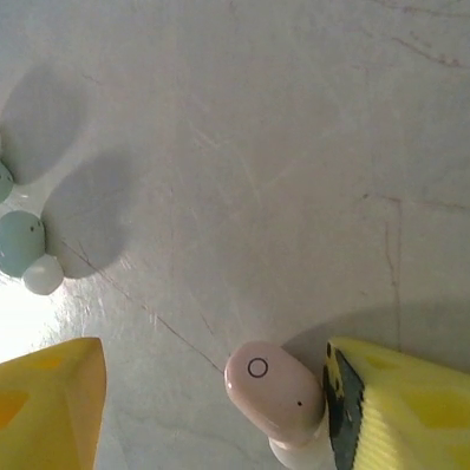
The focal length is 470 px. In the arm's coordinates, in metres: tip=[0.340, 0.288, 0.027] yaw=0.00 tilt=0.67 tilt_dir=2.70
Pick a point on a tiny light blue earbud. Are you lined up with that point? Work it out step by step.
Tiny light blue earbud: at (19, 233)
Where the gripper would land if lowered straight down: (233, 348)
Offset right in the picture ≈ -0.078 m
Offset up in the picture ≈ 0.013 m
Picture right, in the arm's axes = (cos(yaw), sin(yaw)) = (cos(0.00), sin(0.00)) = (1.000, 0.000)
Picture up, in the arm's axes = (-sin(yaw), cos(yaw)) = (0.000, 1.000)
Move = offset right × picture right + offset up × picture up = -0.078 × (1.000, 0.000) + 0.013 × (0.000, 1.000) = (-0.078, 0.013) m
Goal = tip + move = (0.340, 0.288) + (-0.078, 0.013) = (0.262, 0.301) m
Length of the move = √((-0.078)² + 0.013²) = 0.079 m
Lined up (within 0.02 m)? 0.079 ≥ 0.02, so no
